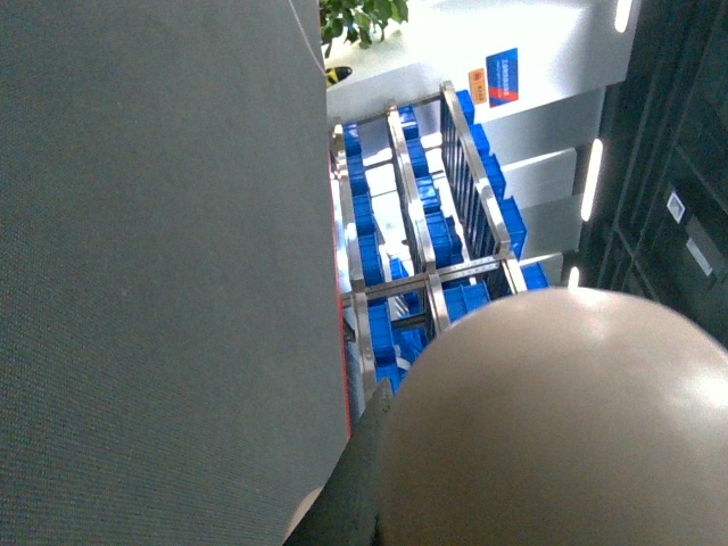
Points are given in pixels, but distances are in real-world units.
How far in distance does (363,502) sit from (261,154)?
2.063ft

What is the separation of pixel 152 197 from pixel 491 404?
13.85 inches

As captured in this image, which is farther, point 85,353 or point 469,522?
point 85,353

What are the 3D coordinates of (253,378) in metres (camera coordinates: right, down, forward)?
(-0.122, 0.093, 0.454)

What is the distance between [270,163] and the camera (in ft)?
2.203

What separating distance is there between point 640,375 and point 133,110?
39.6cm

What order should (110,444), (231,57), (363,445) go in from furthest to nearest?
1. (231,57)
2. (110,444)
3. (363,445)

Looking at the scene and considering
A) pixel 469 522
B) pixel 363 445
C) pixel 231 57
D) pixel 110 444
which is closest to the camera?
pixel 469 522

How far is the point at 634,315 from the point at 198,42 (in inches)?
22.51

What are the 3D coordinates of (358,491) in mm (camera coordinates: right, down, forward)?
(-3, 34, 75)

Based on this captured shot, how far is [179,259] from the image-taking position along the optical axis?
36.9cm

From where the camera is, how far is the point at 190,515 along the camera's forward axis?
0.310 meters

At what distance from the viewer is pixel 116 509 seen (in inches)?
9.90

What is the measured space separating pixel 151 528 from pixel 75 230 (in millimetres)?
185

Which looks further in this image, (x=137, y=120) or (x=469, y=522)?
(x=137, y=120)

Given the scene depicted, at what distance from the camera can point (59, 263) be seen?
251 millimetres

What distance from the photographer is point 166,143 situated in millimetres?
390

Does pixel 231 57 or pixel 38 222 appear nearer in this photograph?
pixel 38 222

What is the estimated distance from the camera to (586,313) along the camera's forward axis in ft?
0.250

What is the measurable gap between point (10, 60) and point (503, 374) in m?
0.316

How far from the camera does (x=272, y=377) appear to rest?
50.2 centimetres

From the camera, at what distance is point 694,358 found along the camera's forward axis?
0.068 meters

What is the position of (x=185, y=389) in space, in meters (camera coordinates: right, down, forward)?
(-0.141, 0.078, 0.337)
